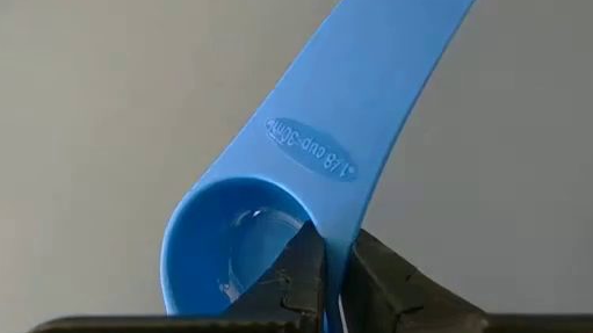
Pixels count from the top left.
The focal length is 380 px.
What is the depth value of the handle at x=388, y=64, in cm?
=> 9.4
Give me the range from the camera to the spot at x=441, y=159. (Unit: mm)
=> 196
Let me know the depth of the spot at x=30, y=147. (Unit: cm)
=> 25.2
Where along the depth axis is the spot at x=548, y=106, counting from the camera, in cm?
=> 19.0
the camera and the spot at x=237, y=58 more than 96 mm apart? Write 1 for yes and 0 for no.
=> 1
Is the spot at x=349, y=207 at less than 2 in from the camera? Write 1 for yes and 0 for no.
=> 0
